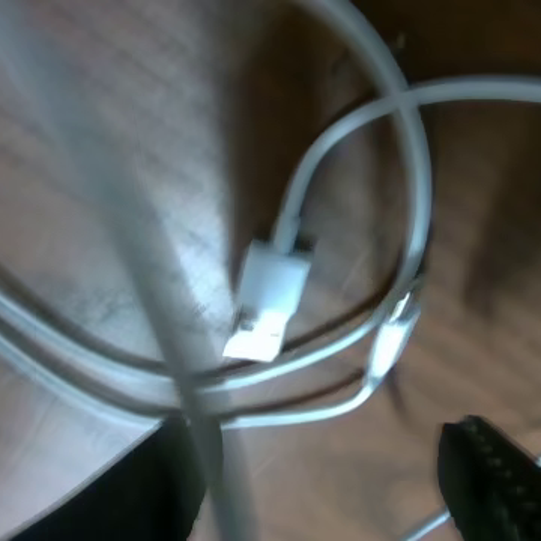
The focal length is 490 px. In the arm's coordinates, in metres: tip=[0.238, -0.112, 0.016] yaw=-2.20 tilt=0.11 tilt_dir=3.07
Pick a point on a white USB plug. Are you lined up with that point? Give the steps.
White USB plug: at (272, 278)
Where the gripper would land: (317, 350)
Error right in the picture ~ -0.010 m
Error up in the picture ~ 0.021 m
Picture right, in the arm's axes = (cos(yaw), sin(yaw)) = (cos(-2.20), sin(-2.20)) = (-0.589, -0.808)
Picture up, in the arm's axes = (-sin(yaw), cos(yaw)) = (0.808, -0.589)
Move = error right * picture right + error up * picture up = -0.010 * (-0.589, -0.808) + 0.021 * (0.808, -0.589) = (0.023, -0.004) m
Goal = tip + move = (0.238, -0.112) + (0.023, -0.004) = (0.261, -0.116) m
Length of the move = sqrt(0.023**2 + (-0.004)**2) = 0.023 m
Lined up (within 0.02 m)? 0.023 >= 0.02, so no
